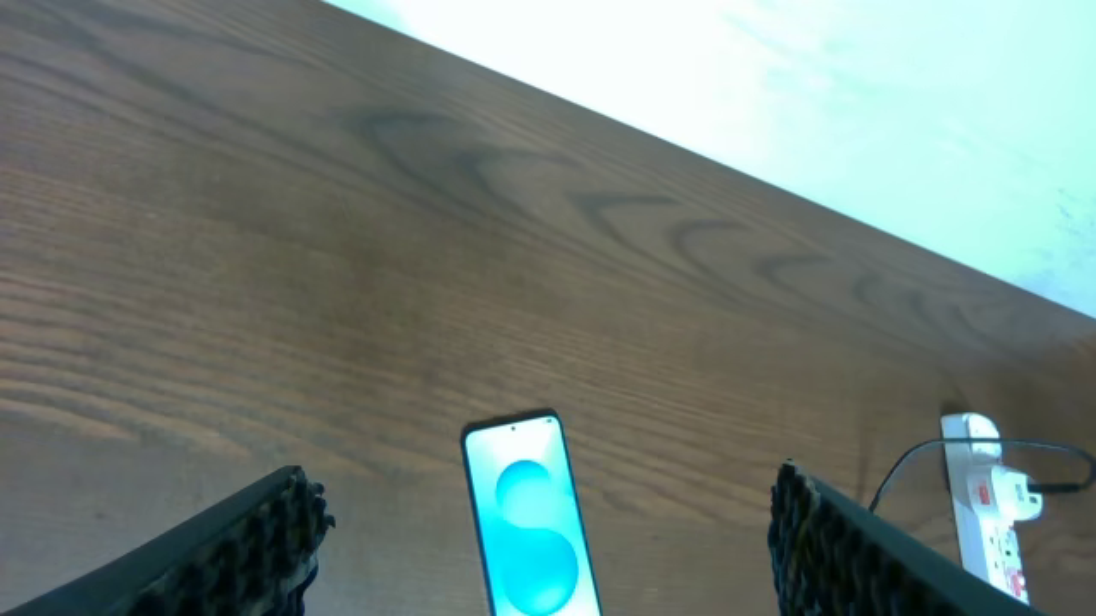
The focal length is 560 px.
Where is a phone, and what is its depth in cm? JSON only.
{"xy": [538, 570], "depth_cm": 37.3}
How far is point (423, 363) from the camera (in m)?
0.392
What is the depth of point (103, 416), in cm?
31.0
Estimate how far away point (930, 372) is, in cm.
61.5
